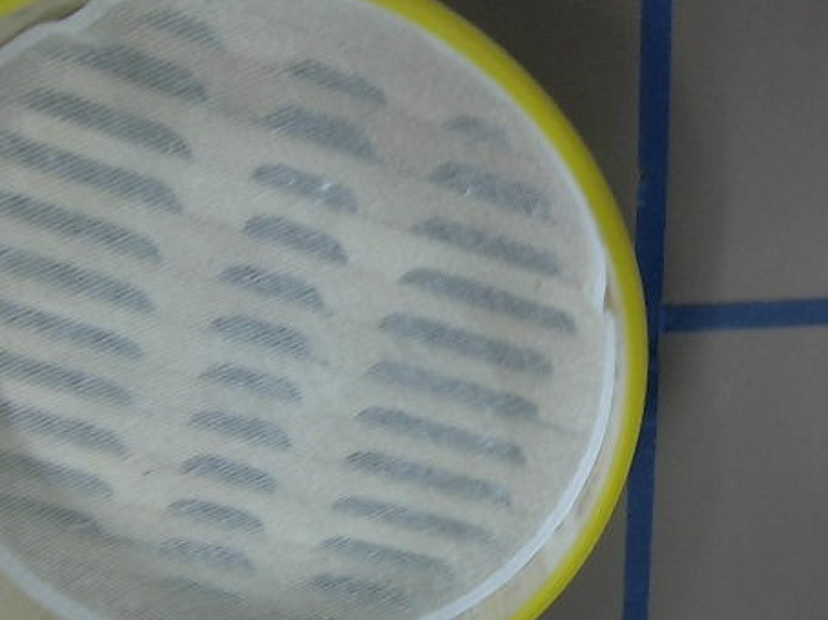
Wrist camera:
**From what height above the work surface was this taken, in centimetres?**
about 25 cm

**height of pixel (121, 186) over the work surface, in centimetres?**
about 0 cm

